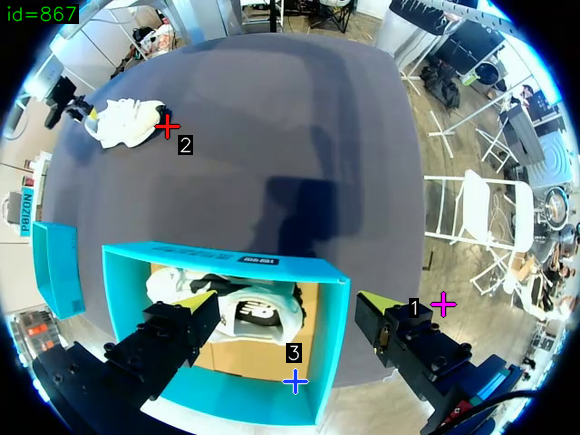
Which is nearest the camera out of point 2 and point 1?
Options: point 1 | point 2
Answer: point 2
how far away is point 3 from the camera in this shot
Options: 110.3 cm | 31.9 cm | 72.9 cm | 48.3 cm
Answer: 31.9 cm
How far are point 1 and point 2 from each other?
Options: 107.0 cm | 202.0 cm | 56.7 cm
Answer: 202.0 cm
